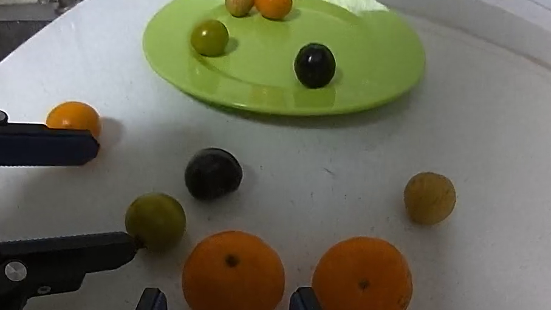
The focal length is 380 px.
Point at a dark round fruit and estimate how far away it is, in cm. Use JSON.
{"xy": [214, 172], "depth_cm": 17.7}
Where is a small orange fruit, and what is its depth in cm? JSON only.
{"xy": [234, 279], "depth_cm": 13.1}
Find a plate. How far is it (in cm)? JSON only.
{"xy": [379, 51], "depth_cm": 25.6}
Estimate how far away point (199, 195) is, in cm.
18.3
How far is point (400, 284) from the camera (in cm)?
12.6
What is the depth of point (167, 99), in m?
0.246
